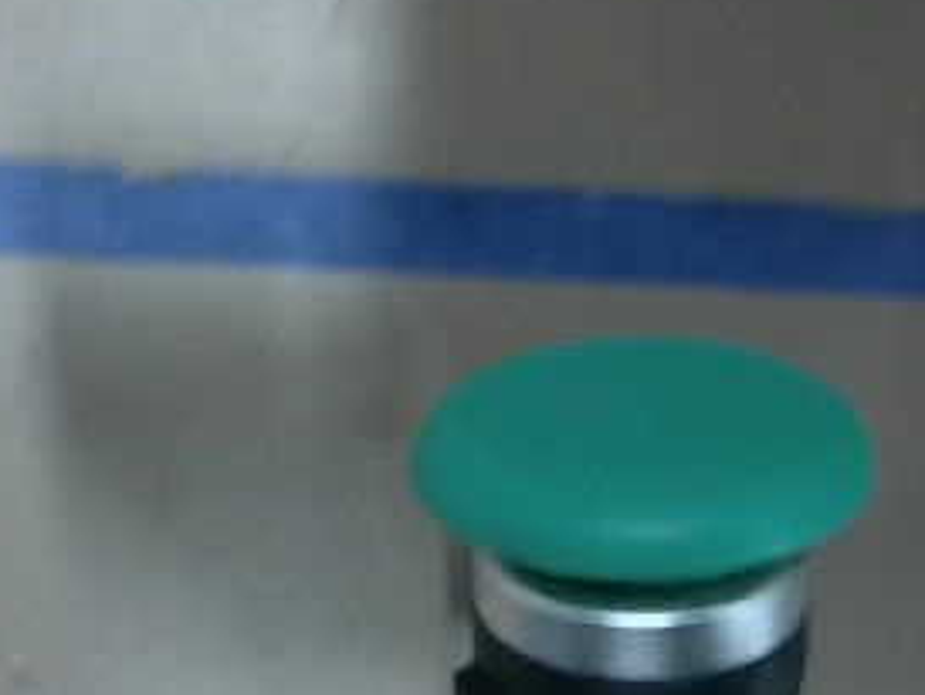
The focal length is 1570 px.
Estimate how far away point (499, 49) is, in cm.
15.8
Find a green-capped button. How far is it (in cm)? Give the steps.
Position in the image: (611, 459)
Edges: (415, 459), (869, 459)
Apparent size = 869 - 415 = 454 px
True size ≈ 3.8 cm
Depth = focal length × true size / apparent size = 1570 × 3.8 / 454 = 13.1 cm
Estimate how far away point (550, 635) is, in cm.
12.8
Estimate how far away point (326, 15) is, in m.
0.156
